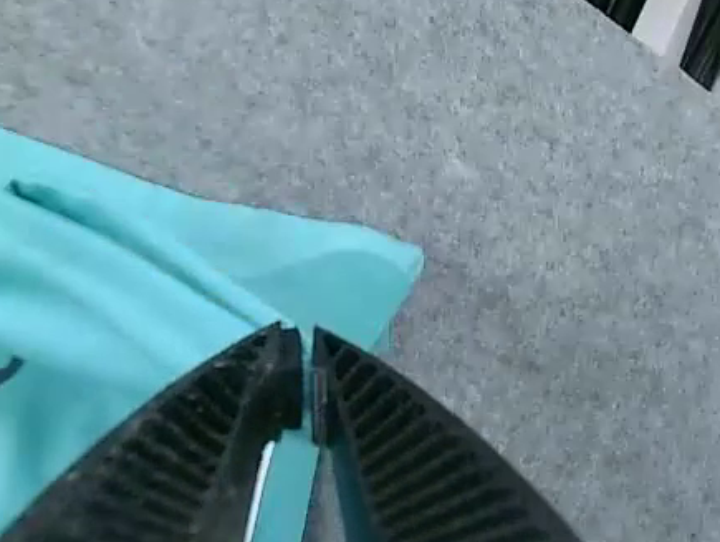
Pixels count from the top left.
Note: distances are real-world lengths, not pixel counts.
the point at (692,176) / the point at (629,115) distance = 4.1cm
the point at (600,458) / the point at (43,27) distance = 27.8cm
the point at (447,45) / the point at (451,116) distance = 3.1cm
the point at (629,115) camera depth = 33.8cm
